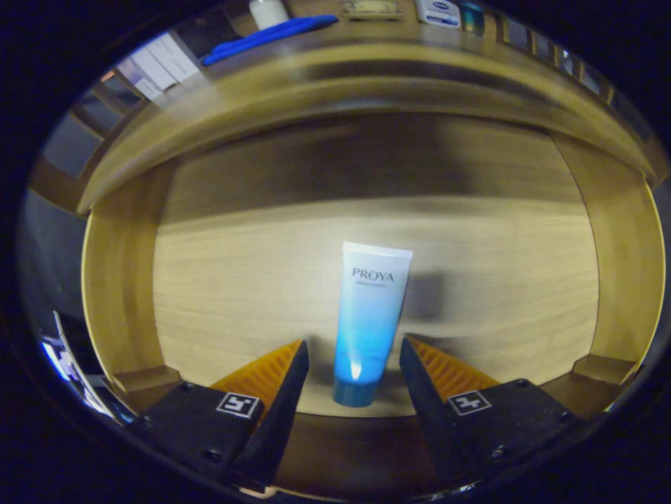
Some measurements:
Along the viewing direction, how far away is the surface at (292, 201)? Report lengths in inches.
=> 6.7 inches
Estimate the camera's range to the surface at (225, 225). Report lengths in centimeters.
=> 18.3 centimeters
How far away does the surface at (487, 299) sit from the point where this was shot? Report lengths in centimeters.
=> 13.0 centimeters
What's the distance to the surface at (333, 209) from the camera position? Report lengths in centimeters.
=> 16.2 centimeters
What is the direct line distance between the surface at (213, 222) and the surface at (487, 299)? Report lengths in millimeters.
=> 239 millimeters
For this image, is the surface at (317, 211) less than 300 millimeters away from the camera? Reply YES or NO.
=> YES
